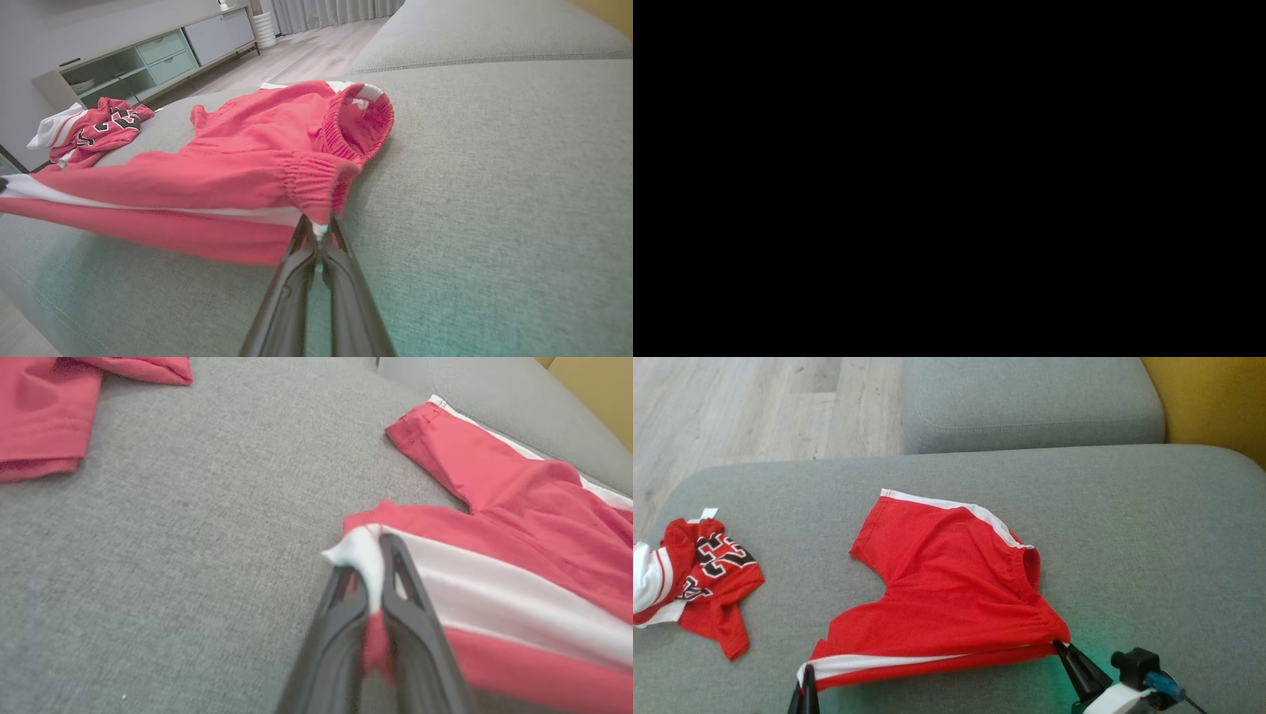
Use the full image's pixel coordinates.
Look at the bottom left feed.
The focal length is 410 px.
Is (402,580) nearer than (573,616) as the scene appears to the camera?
Yes

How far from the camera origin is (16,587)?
0.150 meters

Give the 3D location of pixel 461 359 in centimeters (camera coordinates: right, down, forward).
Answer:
(29.7, -36.0, 79.8)

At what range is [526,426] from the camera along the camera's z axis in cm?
64.2

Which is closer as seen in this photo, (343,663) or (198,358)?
(343,663)

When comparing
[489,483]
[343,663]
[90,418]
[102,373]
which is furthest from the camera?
[489,483]

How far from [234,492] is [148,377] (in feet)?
0.312

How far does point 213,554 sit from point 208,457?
6.1cm

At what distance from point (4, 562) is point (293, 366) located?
10.22 inches

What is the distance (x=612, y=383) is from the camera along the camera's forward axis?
1.073 meters

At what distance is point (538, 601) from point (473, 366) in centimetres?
79.5

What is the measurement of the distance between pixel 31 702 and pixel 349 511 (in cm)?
15.0

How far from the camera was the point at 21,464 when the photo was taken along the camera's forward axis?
6.74 inches

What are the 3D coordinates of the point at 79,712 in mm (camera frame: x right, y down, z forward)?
(-70, 53, 134)

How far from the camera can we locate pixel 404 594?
0.087 metres

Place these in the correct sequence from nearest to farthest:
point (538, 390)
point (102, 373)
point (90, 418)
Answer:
point (90, 418)
point (102, 373)
point (538, 390)

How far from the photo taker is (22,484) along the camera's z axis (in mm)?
174

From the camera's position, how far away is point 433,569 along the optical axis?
113 mm

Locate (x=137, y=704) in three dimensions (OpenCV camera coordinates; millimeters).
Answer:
(-55, 53, 140)

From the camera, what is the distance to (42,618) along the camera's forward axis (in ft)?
0.481

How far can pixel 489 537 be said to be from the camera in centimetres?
20.6

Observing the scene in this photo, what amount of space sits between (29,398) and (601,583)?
0.939 ft

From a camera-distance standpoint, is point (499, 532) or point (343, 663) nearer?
point (343, 663)
